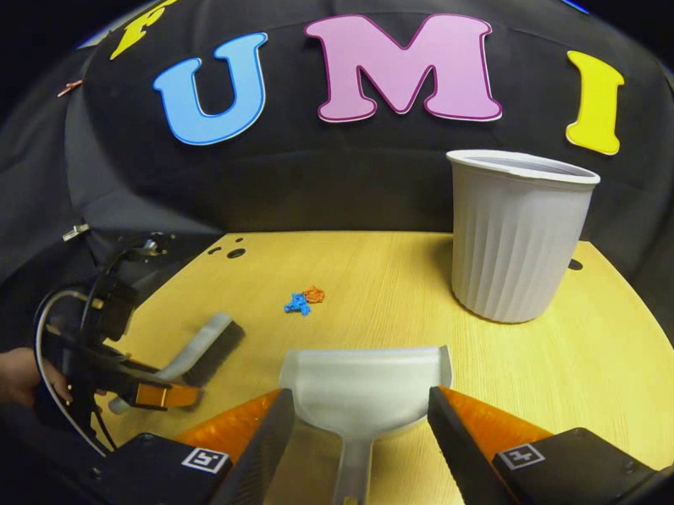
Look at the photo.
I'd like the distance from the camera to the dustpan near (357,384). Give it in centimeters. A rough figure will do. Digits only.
27
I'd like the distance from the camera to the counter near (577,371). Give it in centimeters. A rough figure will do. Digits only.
21
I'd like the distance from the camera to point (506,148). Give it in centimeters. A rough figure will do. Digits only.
42
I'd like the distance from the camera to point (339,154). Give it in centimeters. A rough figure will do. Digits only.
52
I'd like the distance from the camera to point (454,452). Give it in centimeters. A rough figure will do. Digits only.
8
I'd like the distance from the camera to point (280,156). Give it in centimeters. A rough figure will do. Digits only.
55
